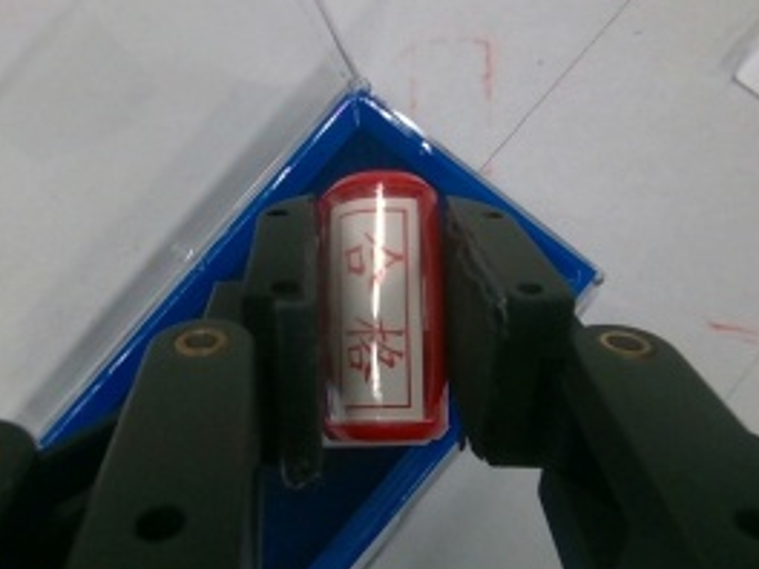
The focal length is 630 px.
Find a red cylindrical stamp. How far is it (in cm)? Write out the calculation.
Location: (380, 228)
Opposite edges: (378, 173), (386, 440)
Size in the image = √((386 - 378)² + (440 - 173)²) = 267 px
Real size ≈ 4.3 cm
Distance from the camera = focal length · real size / size in the image = 630 · 4.3 / 267 = 10.1 cm
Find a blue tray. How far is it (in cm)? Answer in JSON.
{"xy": [326, 521], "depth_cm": 15.9}
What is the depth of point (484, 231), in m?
0.100
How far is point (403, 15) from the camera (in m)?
0.190
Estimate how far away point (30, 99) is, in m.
0.195
